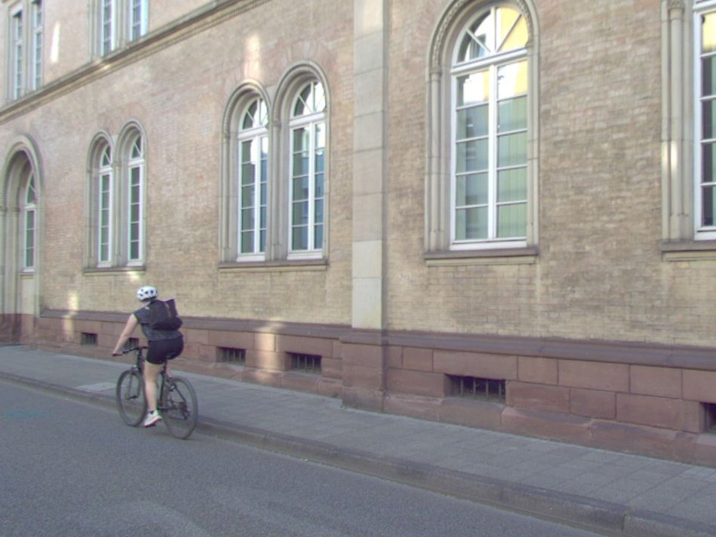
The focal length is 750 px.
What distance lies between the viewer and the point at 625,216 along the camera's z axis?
657 cm

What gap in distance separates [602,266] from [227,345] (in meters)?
6.70

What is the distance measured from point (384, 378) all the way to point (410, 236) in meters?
1.62

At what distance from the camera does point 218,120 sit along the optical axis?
12383 millimetres

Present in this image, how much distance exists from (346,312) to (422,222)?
197 cm

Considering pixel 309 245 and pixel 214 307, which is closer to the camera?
pixel 309 245

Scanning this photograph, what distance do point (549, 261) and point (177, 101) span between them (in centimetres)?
847

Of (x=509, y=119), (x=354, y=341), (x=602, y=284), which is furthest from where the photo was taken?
(x=354, y=341)

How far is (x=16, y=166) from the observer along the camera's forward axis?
20.0m

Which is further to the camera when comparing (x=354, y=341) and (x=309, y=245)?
(x=309, y=245)

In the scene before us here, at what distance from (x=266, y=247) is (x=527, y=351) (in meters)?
5.18

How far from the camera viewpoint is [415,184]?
854 centimetres

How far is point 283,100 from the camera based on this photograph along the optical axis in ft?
36.7

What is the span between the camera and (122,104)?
15.0m

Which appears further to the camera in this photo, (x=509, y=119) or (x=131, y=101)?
(x=131, y=101)

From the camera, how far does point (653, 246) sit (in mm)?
6299

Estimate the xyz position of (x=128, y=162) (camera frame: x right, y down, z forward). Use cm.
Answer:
(-452, -205, 1534)

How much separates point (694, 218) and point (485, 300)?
90.6 inches

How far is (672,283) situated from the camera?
20.3ft

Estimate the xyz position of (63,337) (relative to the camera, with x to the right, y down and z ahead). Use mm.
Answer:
(-6298, 1446, 16819)

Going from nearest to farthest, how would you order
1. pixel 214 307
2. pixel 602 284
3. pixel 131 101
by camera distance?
pixel 602 284, pixel 214 307, pixel 131 101

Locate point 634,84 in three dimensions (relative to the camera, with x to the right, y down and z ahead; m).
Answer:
(2.48, -1.60, 6.50)

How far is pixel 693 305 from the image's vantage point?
608cm
